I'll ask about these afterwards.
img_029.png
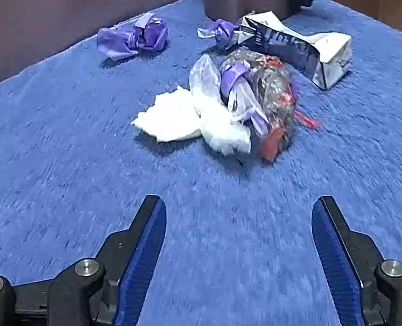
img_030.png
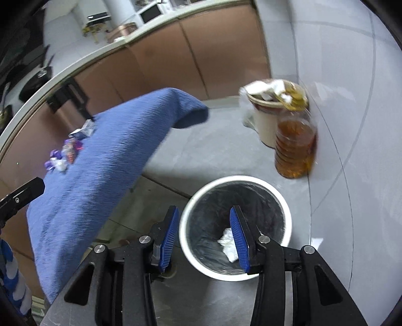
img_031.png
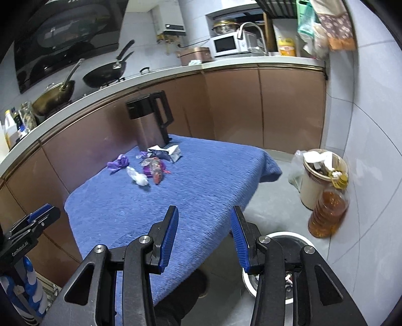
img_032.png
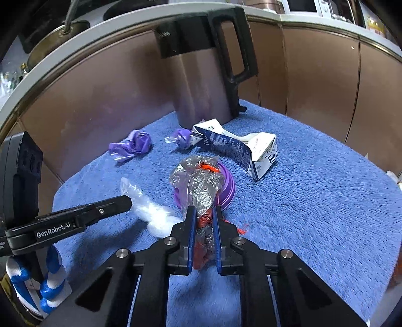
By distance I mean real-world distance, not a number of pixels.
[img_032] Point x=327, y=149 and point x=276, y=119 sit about 0.13 metres from each other.
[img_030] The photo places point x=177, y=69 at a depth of 0.89 metres.
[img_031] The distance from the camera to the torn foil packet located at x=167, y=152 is 0.53 metres.
